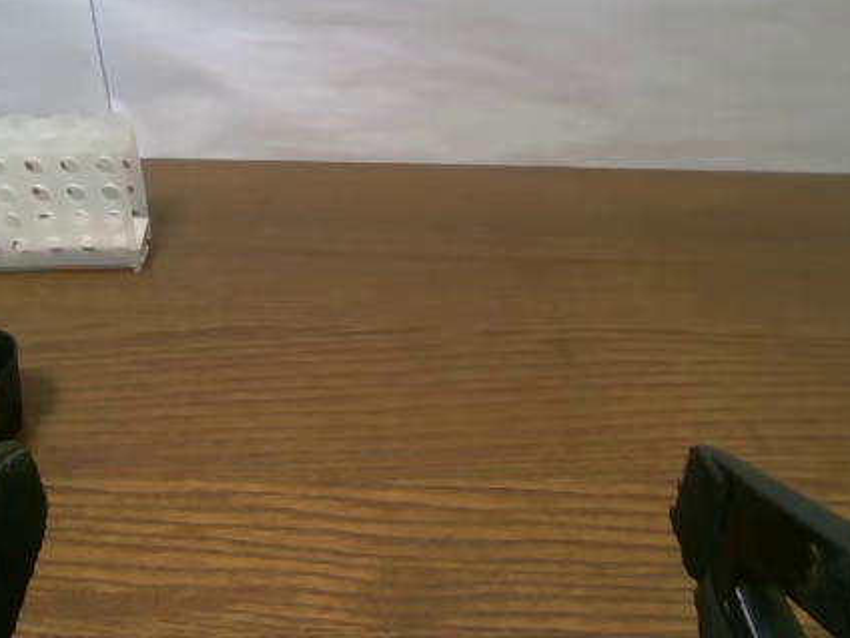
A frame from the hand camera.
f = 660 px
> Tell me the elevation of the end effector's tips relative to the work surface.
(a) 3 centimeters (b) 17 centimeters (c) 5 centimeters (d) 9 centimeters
b
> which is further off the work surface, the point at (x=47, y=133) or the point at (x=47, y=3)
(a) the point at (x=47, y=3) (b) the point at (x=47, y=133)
a
